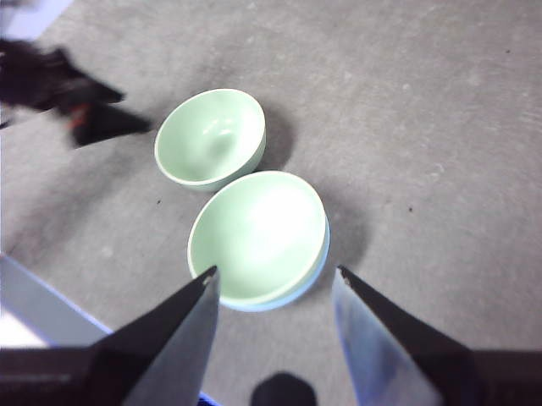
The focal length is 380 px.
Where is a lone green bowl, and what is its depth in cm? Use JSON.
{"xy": [210, 136], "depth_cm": 50.2}
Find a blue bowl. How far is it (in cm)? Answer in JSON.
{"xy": [293, 294], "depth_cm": 32.8}
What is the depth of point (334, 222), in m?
0.414
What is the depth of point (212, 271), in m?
0.122
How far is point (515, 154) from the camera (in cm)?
39.3
